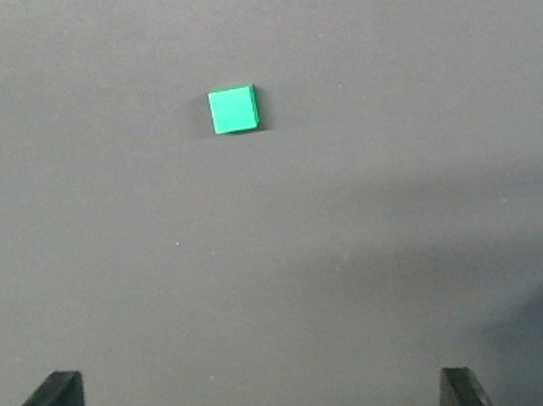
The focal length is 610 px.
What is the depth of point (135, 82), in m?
0.541
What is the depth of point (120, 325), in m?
0.596
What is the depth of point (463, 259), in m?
0.578
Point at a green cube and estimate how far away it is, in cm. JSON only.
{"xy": [233, 104], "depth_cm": 51.3}
